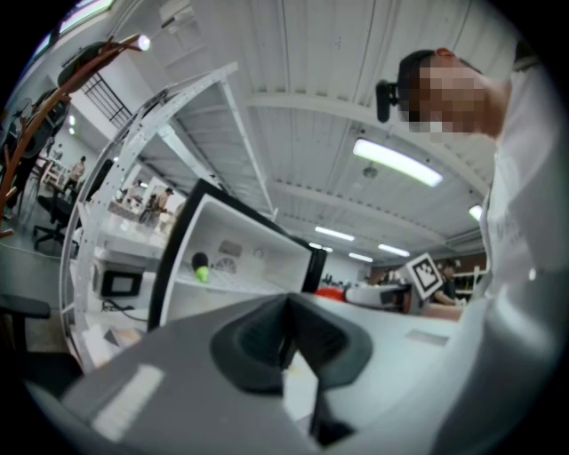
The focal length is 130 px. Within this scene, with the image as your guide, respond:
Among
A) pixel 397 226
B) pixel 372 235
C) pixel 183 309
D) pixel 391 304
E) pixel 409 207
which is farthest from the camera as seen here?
pixel 372 235

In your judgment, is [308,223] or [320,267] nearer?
[320,267]

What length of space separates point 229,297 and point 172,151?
2.031 ft

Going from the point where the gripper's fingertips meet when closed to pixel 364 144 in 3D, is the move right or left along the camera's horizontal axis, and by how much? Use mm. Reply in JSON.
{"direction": "right", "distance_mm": 829}

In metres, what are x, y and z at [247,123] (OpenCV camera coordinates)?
(-0.491, -1.352, 1.439)

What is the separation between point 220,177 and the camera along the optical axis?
1420 mm

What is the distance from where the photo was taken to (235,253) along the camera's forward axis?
478mm

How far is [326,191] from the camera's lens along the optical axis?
9.068 feet

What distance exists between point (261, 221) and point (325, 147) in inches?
77.18

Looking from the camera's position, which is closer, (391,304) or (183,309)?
(391,304)

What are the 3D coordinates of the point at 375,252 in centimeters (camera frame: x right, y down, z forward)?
(391.2, 110.6, 514.3)

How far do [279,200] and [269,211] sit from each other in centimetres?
183.6

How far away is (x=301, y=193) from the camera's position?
2961 millimetres

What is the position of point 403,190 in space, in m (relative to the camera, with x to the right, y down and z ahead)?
(2.074, -0.653, 1.875)

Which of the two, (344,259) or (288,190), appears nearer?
(288,190)

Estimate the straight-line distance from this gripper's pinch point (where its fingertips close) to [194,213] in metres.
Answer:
0.206

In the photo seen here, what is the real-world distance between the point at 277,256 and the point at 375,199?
8.960 feet

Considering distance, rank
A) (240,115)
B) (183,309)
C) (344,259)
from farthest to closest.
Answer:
(344,259), (240,115), (183,309)

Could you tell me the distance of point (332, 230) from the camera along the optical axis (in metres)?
4.455

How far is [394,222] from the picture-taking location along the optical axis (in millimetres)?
2700

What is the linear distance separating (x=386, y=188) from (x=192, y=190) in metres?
2.756

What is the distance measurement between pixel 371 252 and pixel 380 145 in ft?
17.644

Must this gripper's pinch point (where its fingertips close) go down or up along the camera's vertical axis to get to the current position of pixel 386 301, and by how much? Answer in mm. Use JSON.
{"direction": "down", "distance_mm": 59}

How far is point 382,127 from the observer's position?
39.40 inches

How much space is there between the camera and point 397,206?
7.556ft

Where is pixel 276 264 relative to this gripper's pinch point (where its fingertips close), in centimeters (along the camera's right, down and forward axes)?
(-4.3, 9.8, 42.4)

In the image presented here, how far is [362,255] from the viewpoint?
5342 mm
